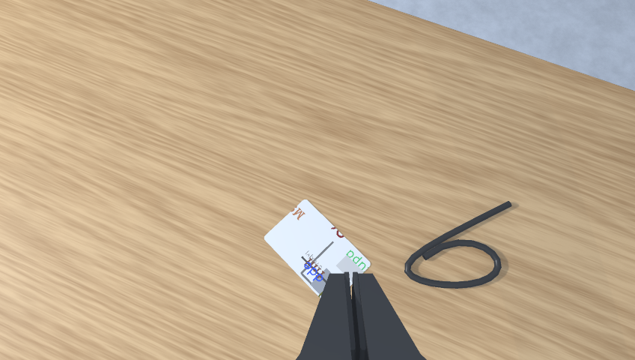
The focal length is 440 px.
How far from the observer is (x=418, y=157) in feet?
1.418

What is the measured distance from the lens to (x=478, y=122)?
0.445 m

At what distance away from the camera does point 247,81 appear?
0.460 m

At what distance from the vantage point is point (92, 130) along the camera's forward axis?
1.449 ft

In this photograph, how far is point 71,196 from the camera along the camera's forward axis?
41.9 cm

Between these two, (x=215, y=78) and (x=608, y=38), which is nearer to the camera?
(x=215, y=78)

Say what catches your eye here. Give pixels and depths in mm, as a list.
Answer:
- card [314,247]: 402 mm

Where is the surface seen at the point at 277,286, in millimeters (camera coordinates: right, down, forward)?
(-35, 93, 392)

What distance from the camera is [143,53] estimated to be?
0.472 m

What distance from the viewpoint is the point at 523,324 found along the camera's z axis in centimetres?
38.1

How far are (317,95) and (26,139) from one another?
0.291m

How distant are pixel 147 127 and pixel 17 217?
0.143 metres

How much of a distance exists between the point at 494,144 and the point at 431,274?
0.145 m

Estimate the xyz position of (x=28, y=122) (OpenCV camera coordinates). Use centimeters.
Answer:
(-28.9, -5.7, 44.5)

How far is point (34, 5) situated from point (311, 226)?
39.7 centimetres

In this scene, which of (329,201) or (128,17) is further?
(128,17)

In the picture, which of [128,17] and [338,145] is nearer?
[338,145]

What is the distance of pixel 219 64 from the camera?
1.533ft
